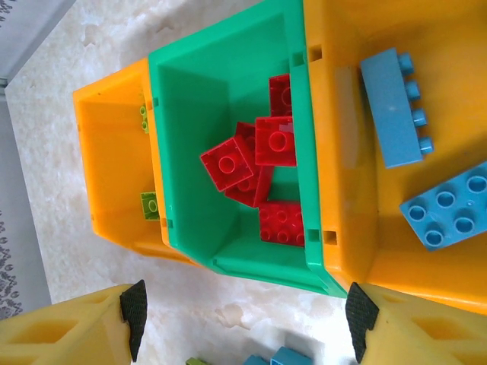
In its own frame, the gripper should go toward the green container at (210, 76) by 0.027 meters to the left and 0.047 meters up.
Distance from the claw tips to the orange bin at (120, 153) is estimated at 0.265 meters.
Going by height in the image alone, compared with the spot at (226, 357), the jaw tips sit higher.
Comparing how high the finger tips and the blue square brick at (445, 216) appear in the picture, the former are lower.
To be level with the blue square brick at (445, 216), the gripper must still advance 0.072 meters.
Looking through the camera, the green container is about 0.243 meters away.
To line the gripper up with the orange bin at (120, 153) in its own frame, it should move 0.129 meters to the left and 0.034 meters down.
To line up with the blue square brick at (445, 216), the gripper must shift right.
